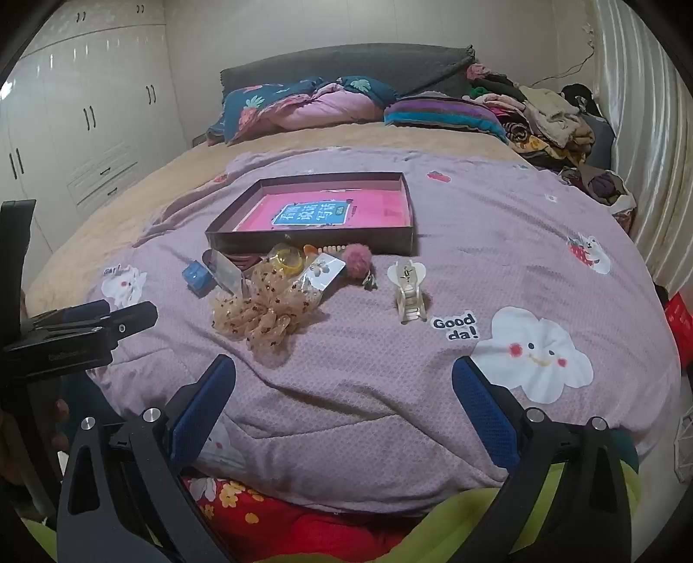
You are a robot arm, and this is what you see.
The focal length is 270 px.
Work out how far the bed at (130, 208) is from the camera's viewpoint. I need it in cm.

72.7 cm

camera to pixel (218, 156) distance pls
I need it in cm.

104.0 cm

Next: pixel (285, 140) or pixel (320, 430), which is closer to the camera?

Pixel (320, 430)

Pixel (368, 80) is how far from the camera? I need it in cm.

112.9 cm

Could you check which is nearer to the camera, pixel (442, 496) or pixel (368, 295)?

Pixel (442, 496)

